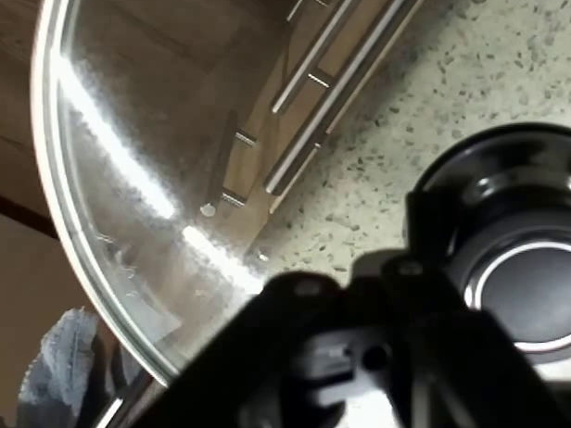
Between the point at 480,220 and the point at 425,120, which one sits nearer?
the point at 480,220

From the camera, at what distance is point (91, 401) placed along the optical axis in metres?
0.496

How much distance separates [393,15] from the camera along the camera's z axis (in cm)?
22.6

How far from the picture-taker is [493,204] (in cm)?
14.2

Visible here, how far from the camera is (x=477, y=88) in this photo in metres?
0.246

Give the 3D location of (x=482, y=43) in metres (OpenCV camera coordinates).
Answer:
(0.072, -0.063, 0.238)

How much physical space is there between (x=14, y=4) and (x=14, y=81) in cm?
12.5

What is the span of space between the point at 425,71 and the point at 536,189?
11.4 cm

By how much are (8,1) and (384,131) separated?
0.994m

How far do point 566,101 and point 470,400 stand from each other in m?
0.195

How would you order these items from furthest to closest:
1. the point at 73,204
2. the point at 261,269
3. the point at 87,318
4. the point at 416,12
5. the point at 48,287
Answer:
the point at 48,287 > the point at 87,318 > the point at 261,269 > the point at 416,12 > the point at 73,204

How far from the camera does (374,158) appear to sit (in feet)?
0.859

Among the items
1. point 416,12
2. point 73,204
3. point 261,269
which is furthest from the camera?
point 261,269

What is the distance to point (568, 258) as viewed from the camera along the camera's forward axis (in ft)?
0.441

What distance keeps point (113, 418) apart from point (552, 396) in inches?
15.11

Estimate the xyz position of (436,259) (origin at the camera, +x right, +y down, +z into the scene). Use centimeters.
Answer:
(3.1, 1.0, 13.8)

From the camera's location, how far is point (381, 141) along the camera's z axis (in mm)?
258

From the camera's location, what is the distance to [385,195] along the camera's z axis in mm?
269

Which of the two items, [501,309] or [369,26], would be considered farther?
[369,26]

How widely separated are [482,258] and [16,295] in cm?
101.2

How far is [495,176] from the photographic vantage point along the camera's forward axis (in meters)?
0.150

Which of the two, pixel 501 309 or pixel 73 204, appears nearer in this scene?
pixel 501 309

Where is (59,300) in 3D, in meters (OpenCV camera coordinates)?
(-0.327, 0.127, 1.103)
